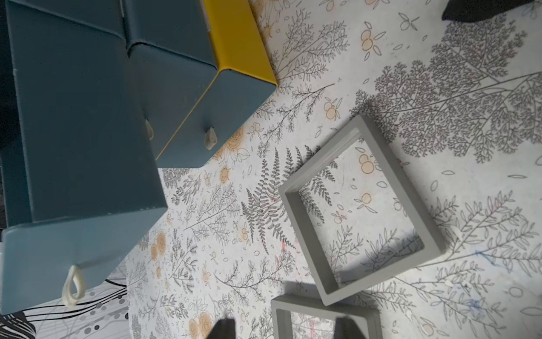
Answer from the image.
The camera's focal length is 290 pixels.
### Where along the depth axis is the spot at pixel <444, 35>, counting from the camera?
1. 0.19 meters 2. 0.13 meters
1

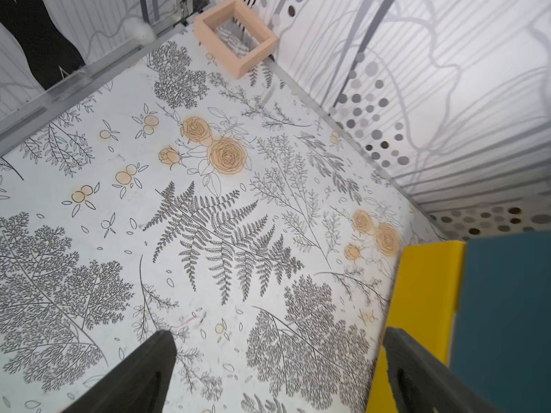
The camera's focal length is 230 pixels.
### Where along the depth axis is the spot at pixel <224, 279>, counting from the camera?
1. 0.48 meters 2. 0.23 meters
2

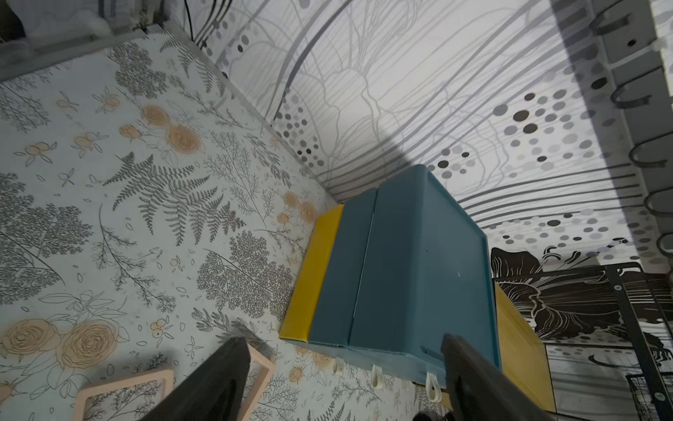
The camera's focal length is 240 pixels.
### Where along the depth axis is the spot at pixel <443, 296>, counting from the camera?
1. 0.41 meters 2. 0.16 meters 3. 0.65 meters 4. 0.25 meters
4

